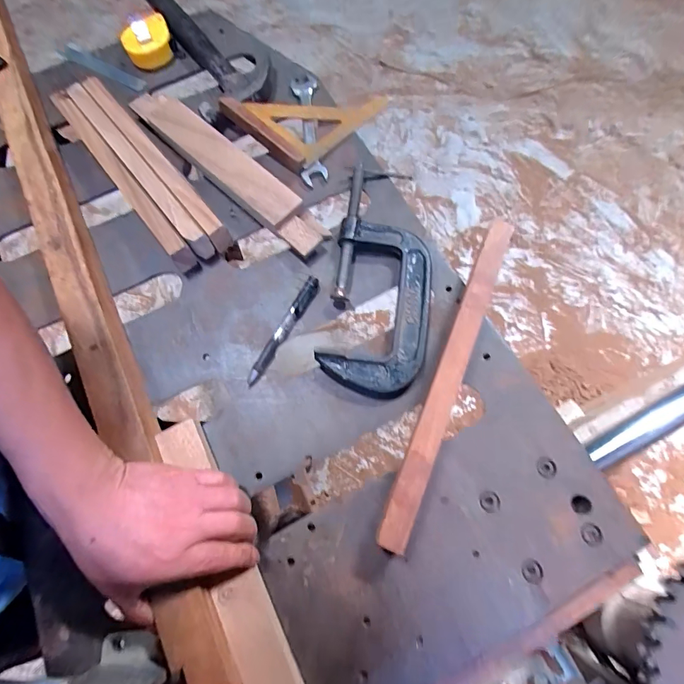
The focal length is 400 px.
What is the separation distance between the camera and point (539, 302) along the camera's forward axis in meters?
1.335

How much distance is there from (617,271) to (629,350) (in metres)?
0.290

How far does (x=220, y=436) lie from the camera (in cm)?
40.4

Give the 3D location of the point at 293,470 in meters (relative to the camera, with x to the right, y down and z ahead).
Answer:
(-0.048, 0.126, 0.397)

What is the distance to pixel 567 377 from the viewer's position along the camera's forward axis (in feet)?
3.951

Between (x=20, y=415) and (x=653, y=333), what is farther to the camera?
(x=653, y=333)

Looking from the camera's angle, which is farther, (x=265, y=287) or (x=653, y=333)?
(x=653, y=333)

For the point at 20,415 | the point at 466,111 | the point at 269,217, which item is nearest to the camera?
the point at 20,415

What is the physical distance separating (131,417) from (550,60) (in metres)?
2.224

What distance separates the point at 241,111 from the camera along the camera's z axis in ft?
1.632

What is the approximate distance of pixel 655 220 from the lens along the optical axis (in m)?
1.425

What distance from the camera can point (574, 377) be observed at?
1.205 meters

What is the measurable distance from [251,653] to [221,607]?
1.74 inches

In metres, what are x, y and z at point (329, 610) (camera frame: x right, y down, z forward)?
(-0.011, 0.236, 0.355)

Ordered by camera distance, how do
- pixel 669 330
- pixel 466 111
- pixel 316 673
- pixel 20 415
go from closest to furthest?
pixel 20 415
pixel 316 673
pixel 669 330
pixel 466 111

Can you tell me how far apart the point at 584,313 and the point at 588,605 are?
1.155 m

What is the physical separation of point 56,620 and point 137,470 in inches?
6.45

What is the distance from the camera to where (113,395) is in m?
0.379

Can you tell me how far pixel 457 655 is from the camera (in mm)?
338

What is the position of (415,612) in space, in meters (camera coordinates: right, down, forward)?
(0.064, 0.236, 0.352)

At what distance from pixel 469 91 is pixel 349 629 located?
1.845 m

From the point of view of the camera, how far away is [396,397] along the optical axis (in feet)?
1.353

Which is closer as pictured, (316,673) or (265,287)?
(316,673)
